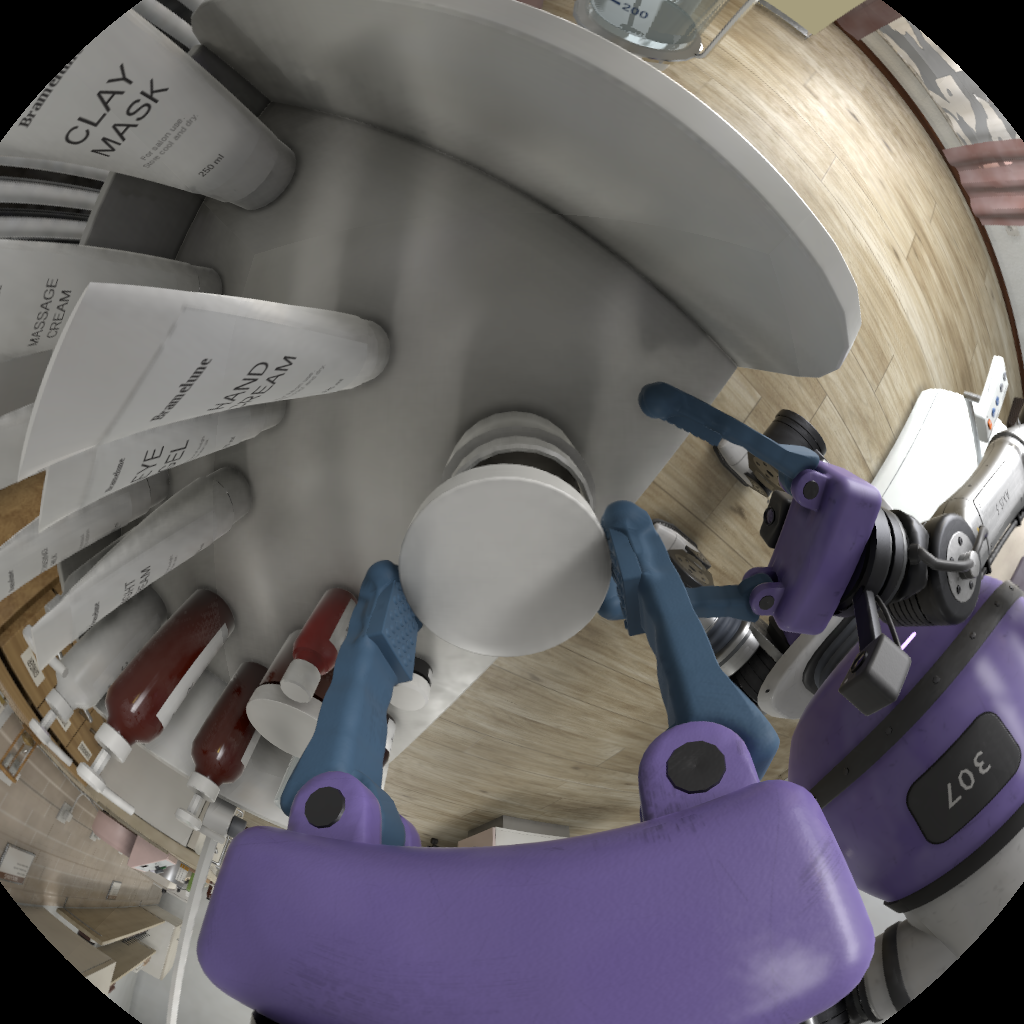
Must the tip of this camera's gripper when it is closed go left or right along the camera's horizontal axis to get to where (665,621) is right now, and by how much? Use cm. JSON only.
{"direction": "right", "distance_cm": 3.6}

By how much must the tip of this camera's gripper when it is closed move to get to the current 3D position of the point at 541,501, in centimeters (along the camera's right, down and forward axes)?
(1.1, -2.3, -2.0)

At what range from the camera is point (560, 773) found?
1.515 m

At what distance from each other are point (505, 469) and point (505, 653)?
7.1cm

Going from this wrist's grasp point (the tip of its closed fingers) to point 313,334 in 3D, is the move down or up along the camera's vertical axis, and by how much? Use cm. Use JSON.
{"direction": "up", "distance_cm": 7.2}

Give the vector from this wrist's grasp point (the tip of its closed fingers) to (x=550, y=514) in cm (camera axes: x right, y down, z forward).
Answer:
(1.4, -2.0, -1.8)

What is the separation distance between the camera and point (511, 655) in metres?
0.139

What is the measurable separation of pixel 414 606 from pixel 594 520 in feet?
0.226

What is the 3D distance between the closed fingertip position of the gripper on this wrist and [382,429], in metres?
0.114

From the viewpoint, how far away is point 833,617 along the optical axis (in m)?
0.426

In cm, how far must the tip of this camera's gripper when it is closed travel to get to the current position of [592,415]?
10.6

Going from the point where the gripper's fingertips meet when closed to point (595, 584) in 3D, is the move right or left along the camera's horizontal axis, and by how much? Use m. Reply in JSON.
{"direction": "right", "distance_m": 0.031}

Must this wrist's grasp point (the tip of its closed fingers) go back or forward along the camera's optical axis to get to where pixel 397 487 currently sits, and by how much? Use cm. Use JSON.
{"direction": "forward", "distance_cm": 7.7}

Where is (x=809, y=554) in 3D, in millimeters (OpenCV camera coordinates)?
(145, 21, 145)

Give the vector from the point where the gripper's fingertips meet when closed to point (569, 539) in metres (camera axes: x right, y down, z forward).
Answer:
(0.020, -0.012, -0.015)

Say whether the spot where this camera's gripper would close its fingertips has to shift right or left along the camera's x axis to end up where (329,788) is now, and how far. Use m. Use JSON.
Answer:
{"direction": "left", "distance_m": 0.032}

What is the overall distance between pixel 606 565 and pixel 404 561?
6.7 cm

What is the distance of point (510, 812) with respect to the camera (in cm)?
172.1

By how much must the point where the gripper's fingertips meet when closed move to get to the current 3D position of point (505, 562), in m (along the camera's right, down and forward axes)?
(0.000, -0.004, -0.012)

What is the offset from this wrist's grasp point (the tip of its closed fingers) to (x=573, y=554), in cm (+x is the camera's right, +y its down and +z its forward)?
(2.2, -0.7, -1.2)
